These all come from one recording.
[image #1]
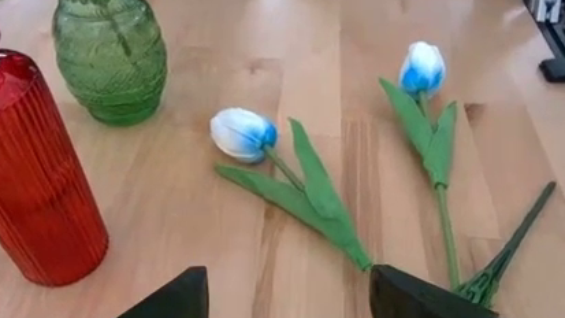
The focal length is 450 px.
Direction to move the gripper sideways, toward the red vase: left.
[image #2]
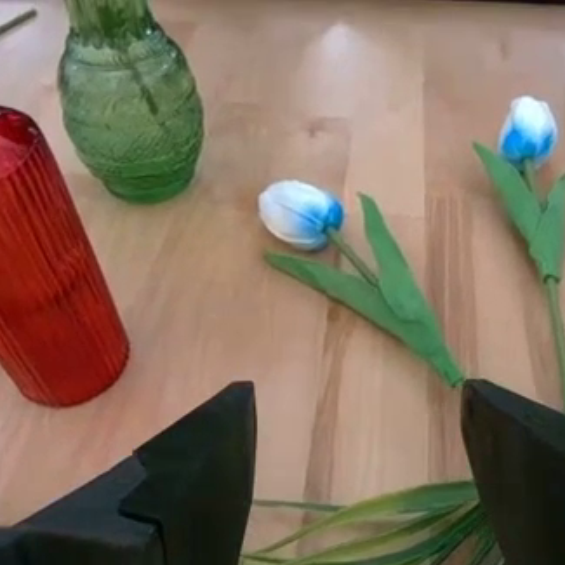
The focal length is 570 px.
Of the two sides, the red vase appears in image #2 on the left.
